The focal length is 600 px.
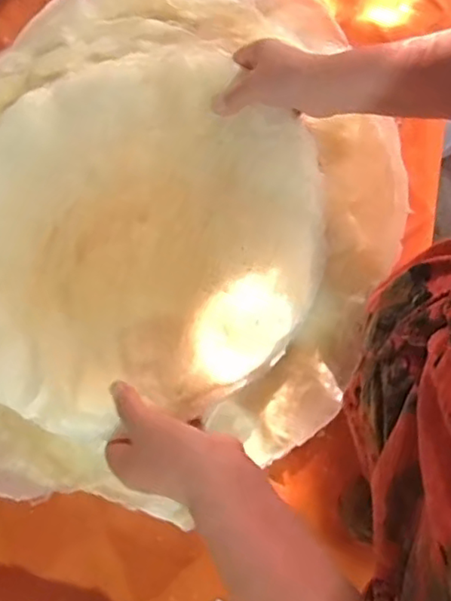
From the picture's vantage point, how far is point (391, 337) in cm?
41.9

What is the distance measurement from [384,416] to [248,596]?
0.139 metres

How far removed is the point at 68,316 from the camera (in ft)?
1.887

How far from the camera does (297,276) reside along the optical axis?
53.1 cm

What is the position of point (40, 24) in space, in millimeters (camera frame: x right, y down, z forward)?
(-216, -323, 690)

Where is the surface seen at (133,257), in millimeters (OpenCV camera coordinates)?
(-86, -42, 576)

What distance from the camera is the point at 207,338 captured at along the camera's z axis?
0.542 metres

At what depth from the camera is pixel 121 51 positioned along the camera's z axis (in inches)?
26.24

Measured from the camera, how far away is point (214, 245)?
0.562 metres

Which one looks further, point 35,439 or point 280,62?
point 35,439

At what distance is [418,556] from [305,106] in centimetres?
38.3

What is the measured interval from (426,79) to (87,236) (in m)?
0.343

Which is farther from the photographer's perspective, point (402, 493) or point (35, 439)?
point (35, 439)

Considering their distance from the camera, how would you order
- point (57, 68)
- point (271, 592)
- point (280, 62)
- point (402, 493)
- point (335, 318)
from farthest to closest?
point (57, 68)
point (335, 318)
point (280, 62)
point (271, 592)
point (402, 493)

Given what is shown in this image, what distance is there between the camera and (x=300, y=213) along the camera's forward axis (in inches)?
21.33

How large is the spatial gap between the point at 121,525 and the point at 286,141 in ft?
1.250

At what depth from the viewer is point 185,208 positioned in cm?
57.4

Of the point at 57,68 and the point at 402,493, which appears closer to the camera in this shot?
the point at 402,493

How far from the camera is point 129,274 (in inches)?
22.60

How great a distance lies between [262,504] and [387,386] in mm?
119

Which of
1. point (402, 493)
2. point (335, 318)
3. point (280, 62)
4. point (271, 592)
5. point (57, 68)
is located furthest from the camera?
point (57, 68)

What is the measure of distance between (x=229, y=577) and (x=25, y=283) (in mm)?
337

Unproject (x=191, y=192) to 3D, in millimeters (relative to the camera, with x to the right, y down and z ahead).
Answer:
(-33, -105, 577)
